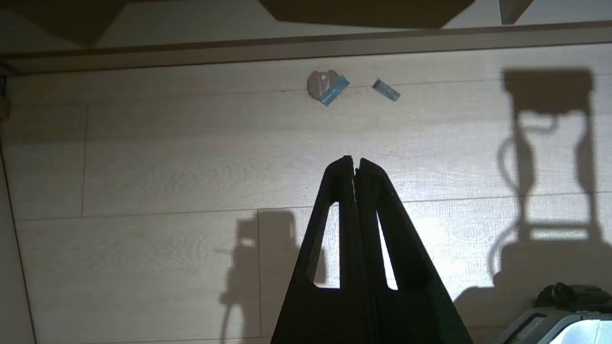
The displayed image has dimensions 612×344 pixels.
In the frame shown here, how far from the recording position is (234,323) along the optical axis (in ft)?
1.992

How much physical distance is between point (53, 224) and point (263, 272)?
1.184 ft

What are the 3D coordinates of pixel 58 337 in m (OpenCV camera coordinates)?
(-0.399, 0.268, 0.630)

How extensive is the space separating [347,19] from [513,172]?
36.0 cm

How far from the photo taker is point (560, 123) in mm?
633

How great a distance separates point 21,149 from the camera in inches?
26.76

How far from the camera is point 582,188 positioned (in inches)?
24.10

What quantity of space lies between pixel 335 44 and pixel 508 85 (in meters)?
0.299

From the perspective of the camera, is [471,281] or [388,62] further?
[388,62]

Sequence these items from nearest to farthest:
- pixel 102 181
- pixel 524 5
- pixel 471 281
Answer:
1. pixel 524 5
2. pixel 471 281
3. pixel 102 181

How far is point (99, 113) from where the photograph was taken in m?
0.681

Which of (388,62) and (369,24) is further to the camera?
(388,62)

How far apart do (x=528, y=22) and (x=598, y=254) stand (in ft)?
1.239

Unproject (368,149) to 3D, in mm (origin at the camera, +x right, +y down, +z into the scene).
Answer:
(103, -38, 644)

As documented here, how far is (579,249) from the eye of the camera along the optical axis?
1.952 ft

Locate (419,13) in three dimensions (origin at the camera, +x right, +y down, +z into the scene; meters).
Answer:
(0.173, -0.241, 0.598)

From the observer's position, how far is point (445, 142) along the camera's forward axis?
0.639 metres

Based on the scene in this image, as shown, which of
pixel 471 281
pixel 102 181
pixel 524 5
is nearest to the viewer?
pixel 524 5

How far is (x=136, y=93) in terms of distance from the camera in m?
0.682

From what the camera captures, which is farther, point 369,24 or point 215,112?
point 215,112

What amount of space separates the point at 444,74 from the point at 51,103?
67.4 cm

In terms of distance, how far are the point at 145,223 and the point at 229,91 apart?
0.259m

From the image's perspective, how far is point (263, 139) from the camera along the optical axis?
657 millimetres
